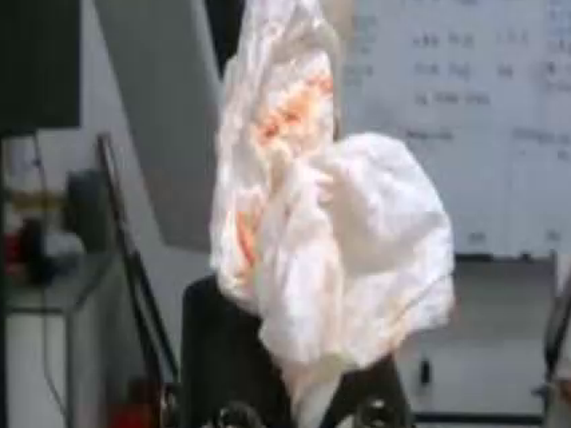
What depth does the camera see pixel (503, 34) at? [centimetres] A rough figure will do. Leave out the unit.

274

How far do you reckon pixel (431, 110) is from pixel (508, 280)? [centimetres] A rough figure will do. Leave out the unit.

74

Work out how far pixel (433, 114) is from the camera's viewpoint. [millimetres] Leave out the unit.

2751

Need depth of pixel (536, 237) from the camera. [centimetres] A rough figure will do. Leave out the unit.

287

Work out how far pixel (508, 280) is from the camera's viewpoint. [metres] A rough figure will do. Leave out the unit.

3.05

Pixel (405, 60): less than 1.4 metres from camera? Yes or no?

No

